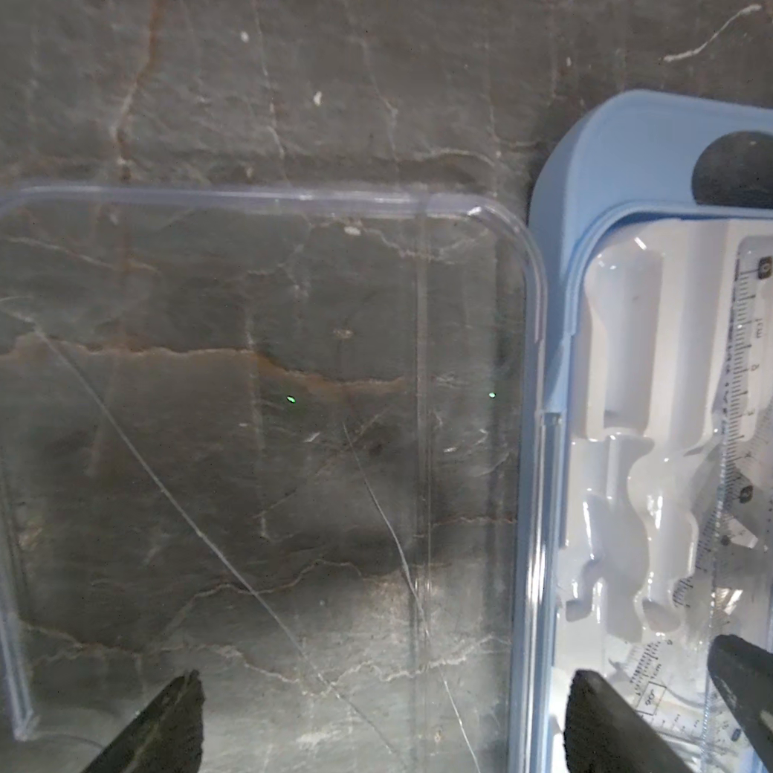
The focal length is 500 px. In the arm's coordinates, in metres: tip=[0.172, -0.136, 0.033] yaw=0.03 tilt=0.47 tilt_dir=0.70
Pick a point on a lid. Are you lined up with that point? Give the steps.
Lid: pixel (235, 369)
Spot straight below the gripper: (348, 643)
Gap right in the image: about -0.022 m
Gap up in the image: about 0.061 m
Image right, in the arm's axes = (cos(yaw), sin(yaw)) = (cos(0.03), sin(0.03)) = (1.000, 0.030)
Image up, in the arm's axes = (-sin(yaw), cos(yaw)) = (-0.030, 1.000)
Move = gap right * image right + gap up * image up = -0.022 * (1.000, 0.030) + 0.061 * (-0.030, 1.000) = (-0.024, 0.060) m
Target = tip + move = (0.172, -0.136) + (-0.024, 0.060) = (0.148, -0.076) m
Length of the move = sqrt((-0.024)^2 + 0.060^2) = 0.065 m
Lined up (within 0.02 m)? 0.065 >= 0.02, so no
